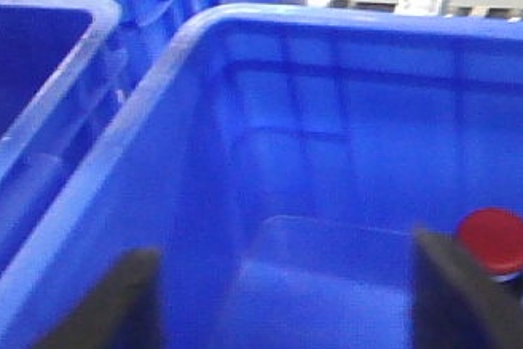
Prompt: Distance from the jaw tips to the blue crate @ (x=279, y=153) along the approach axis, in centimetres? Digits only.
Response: 34.0

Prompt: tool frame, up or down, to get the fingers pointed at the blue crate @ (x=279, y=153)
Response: down

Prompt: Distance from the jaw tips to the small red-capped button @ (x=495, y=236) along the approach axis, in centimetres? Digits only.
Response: 24.1

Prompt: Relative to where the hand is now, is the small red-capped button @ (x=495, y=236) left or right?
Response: right

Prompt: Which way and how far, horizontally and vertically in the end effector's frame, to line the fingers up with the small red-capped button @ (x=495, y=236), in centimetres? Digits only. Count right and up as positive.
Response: (10.7, -13.6)

